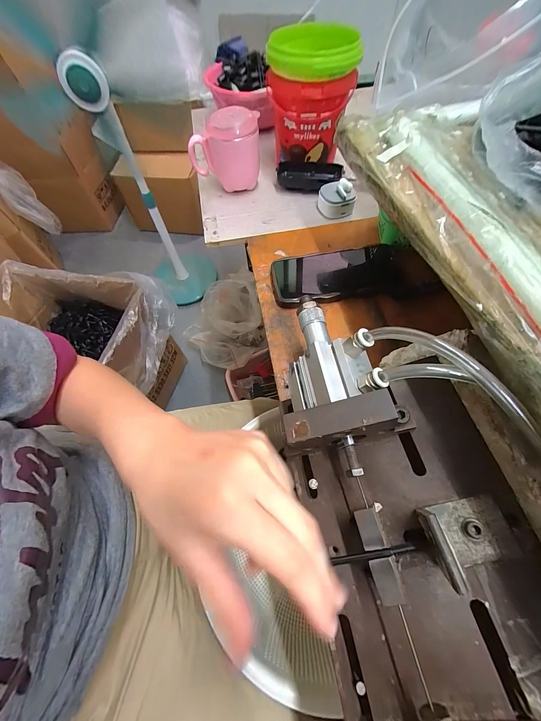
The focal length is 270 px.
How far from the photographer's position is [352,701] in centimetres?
16.8

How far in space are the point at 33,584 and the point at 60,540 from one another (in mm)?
45

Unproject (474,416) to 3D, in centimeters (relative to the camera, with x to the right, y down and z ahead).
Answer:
(16.6, 4.6, 21.6)

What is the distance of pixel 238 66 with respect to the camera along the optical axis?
49.0cm

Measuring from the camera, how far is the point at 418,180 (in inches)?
8.38

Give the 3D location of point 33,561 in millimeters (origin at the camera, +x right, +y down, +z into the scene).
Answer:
(-158, 134, 176)

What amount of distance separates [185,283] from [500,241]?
1.328 metres

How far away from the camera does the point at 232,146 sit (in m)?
0.402

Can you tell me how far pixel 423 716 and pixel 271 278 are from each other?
37.4 centimetres

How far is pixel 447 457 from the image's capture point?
202 mm

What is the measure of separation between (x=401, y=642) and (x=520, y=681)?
60mm

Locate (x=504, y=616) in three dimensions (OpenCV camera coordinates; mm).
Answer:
(139, 152, 158)

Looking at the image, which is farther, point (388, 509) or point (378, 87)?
point (378, 87)

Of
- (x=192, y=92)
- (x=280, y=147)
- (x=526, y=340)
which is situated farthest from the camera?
(x=192, y=92)

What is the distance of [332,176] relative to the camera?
1.480 feet

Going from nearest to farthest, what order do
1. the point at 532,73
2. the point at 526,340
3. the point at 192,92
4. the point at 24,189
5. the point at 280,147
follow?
the point at 526,340, the point at 532,73, the point at 280,147, the point at 192,92, the point at 24,189

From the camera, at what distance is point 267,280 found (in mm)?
363

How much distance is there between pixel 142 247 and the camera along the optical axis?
1500mm

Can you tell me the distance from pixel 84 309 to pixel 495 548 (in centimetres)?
108.1

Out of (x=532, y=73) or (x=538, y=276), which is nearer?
(x=538, y=276)

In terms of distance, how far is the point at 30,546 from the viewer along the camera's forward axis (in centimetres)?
18.1

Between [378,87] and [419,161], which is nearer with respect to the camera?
[419,161]

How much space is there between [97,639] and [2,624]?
15.8 cm
